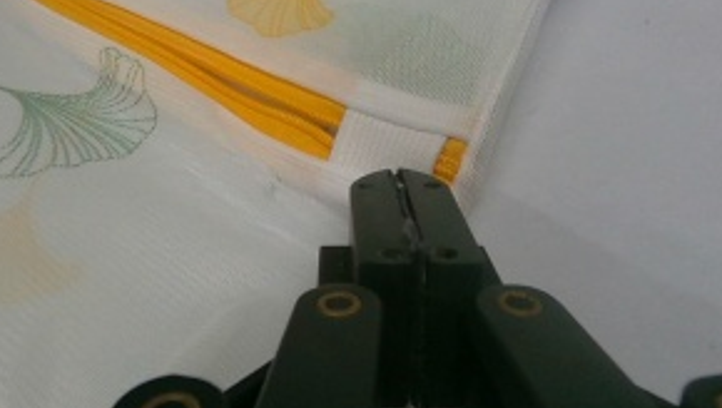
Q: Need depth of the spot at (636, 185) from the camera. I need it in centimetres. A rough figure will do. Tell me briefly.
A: The distance between the lens and the spot at (636, 185) is 11 cm.
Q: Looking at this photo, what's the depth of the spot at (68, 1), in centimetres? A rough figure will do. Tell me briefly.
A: The spot at (68, 1) appears at a camera distance of 15 cm.
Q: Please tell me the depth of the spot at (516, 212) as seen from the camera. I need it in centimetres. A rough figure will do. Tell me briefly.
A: The distance between the lens and the spot at (516, 212) is 11 cm.
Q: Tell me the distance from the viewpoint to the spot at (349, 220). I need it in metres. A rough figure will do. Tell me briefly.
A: The spot at (349, 220) lies at roughly 0.09 m from the camera.
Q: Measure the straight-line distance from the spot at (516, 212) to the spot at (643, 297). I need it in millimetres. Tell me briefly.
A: Going straight from the spot at (516, 212) to the spot at (643, 297) covers 26 mm.
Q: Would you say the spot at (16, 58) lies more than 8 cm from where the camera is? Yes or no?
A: Yes
